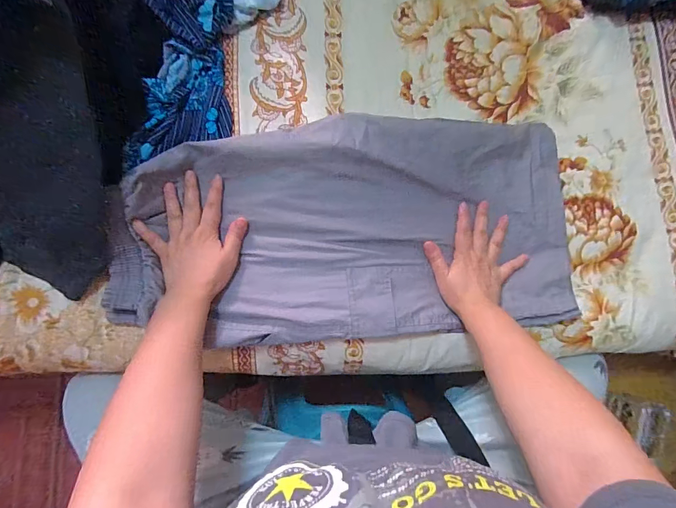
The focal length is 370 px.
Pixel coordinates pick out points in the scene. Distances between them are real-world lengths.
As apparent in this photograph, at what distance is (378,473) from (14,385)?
1027mm

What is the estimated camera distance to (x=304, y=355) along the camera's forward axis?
48.0 cm

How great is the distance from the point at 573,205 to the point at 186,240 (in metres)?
0.52

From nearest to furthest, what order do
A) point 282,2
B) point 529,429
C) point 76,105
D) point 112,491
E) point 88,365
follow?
point 112,491 < point 529,429 < point 76,105 < point 88,365 < point 282,2

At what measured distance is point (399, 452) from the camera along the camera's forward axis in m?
0.41

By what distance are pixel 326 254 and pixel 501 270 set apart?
242 millimetres

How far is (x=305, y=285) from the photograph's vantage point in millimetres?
465

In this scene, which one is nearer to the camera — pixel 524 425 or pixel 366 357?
pixel 524 425

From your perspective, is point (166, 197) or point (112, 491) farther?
point (166, 197)

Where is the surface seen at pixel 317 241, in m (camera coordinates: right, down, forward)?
(-0.027, -0.016, 0.481)

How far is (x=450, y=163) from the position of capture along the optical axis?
0.50 m

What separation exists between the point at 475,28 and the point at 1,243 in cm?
67.3

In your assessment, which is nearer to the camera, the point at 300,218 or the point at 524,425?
the point at 524,425

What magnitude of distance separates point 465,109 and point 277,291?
1.214 ft

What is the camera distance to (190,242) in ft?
1.48

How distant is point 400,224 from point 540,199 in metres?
0.20

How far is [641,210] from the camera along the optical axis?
527 mm

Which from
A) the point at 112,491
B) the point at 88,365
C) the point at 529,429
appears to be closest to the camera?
the point at 112,491

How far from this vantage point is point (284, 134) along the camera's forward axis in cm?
44.4

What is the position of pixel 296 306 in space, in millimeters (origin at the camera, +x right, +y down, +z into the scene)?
(-51, 64, 455)

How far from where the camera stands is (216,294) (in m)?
0.45

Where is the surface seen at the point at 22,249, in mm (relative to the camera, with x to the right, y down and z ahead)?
(-348, -5, 409)

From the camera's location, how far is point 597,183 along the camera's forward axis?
1.734 feet
